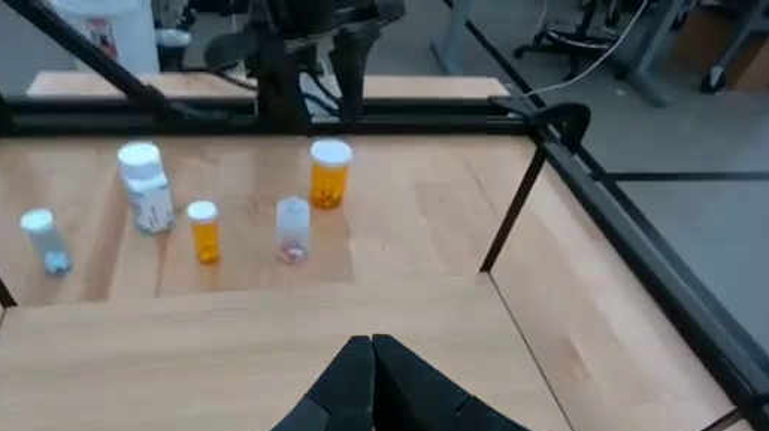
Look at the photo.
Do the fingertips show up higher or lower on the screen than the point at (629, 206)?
The fingertips are lower in the photo.

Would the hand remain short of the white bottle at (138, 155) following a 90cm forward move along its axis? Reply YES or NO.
NO

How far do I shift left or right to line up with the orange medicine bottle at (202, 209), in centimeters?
Something like 12.2cm to the left.

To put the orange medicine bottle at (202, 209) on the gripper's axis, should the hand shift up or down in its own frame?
Shift down.

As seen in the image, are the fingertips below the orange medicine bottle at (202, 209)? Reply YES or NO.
YES.

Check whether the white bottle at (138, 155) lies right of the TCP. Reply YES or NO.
NO

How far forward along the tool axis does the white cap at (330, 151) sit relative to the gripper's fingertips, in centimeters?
43.6cm from the fingertips.

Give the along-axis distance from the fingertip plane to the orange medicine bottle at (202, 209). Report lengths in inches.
13.4in ahead.

